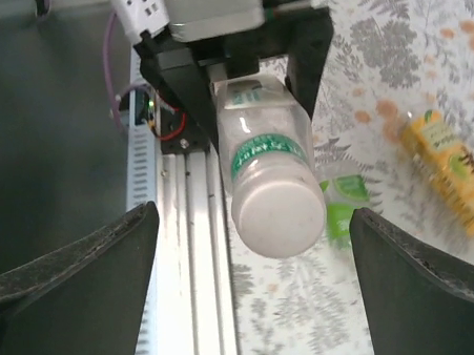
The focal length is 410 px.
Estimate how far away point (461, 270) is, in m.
0.088
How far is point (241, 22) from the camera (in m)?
0.183
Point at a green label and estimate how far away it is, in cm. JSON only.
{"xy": [267, 143], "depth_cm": 20.5}
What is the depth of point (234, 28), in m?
0.185
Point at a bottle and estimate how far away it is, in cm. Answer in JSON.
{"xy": [279, 211], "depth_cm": 17.0}
